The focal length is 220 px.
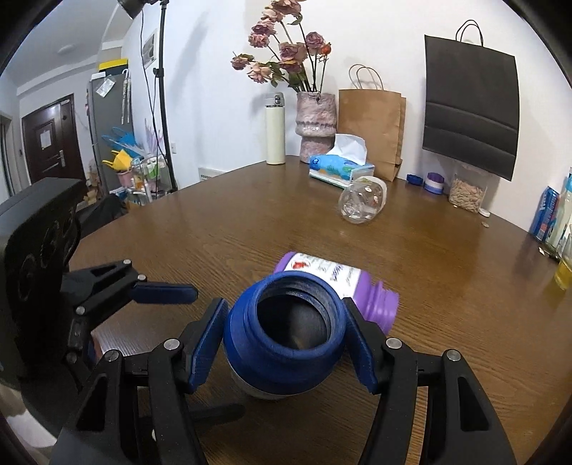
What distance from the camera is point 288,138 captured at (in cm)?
79.5

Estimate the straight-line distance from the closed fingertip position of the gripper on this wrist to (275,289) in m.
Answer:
0.028

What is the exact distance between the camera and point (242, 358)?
0.082m

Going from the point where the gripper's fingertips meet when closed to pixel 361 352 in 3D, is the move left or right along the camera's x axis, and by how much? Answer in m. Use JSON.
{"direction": "right", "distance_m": 0.031}

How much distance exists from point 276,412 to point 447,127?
594 millimetres

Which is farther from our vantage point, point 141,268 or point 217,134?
point 217,134

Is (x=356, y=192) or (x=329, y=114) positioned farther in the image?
(x=329, y=114)

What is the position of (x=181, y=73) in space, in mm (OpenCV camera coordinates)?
(-656, -1104, 1003)

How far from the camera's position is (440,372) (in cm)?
5.5

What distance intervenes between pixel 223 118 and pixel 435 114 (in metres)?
0.967

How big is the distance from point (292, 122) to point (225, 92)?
448 mm

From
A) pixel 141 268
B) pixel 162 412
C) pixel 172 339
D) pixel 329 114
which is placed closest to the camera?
pixel 162 412

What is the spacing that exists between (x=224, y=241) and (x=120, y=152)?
2.350 m

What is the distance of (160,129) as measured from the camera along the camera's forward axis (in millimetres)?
1465

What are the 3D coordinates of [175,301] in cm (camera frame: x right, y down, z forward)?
(-8.8, 4.8, 16.1)

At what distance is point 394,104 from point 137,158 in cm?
208.2

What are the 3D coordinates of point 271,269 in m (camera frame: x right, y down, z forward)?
(-0.013, 0.031, 0.259)

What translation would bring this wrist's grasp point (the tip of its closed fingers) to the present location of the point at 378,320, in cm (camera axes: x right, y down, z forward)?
(6.7, 1.8, 0.9)

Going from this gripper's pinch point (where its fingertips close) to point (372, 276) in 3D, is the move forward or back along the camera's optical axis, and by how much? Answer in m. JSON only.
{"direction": "forward", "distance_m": 0.115}

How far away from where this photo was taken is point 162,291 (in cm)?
15.1

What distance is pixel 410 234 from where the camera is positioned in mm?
322

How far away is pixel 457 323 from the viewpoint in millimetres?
171

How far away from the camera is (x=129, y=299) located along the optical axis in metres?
0.133

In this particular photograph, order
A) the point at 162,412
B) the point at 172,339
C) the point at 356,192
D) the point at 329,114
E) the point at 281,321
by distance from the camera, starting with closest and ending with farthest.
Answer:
1. the point at 162,412
2. the point at 172,339
3. the point at 281,321
4. the point at 356,192
5. the point at 329,114

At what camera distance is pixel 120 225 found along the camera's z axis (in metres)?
0.367

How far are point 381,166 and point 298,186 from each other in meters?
0.266

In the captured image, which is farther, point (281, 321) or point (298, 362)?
point (281, 321)
